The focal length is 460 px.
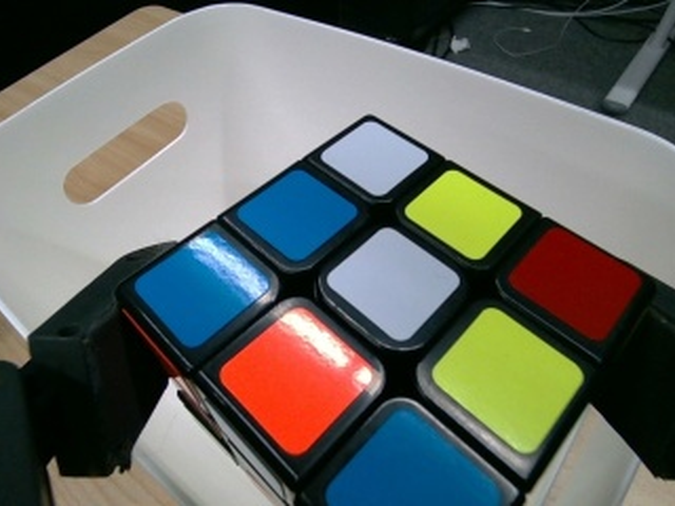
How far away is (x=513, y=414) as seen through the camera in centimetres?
6.3

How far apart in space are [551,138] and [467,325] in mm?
151

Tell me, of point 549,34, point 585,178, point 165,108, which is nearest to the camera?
point 585,178

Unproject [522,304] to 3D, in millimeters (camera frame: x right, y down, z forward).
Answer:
(29, 8, 72)

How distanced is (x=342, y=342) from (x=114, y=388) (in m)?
0.038

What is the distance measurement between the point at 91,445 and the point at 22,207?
197mm

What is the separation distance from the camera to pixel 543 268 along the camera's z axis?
76 mm

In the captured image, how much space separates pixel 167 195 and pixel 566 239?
0.261 meters

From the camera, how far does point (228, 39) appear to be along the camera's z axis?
26.2cm

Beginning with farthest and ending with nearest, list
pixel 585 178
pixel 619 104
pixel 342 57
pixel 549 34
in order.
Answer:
pixel 549 34
pixel 619 104
pixel 342 57
pixel 585 178

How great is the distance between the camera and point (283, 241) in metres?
0.077

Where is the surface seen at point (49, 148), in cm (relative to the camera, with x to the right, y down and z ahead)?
(-14.2, -5.1, 22.1)

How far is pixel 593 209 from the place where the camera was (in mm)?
197

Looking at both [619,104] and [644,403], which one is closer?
[644,403]

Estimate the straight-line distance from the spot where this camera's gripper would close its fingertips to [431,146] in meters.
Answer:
0.142

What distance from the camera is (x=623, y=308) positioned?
0.236 ft

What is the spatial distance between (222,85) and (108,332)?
24.3 cm

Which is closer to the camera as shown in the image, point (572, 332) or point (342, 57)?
point (572, 332)

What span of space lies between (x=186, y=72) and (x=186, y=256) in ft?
0.728

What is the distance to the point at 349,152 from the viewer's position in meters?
0.089

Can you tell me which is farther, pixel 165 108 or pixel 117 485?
pixel 165 108

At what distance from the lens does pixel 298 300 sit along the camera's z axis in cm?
7.2

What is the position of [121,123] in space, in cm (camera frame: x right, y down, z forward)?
(-11.7, -7.1, 24.5)

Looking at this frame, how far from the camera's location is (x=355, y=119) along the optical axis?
0.255 metres

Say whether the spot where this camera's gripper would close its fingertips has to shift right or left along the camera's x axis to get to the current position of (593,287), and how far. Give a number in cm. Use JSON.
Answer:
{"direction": "right", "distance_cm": 3.4}

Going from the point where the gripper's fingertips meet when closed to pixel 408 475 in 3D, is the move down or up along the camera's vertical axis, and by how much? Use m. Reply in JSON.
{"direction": "down", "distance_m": 0.022}

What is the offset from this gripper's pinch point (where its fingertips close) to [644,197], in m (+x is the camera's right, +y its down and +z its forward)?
(0.111, -0.028, 0.064)
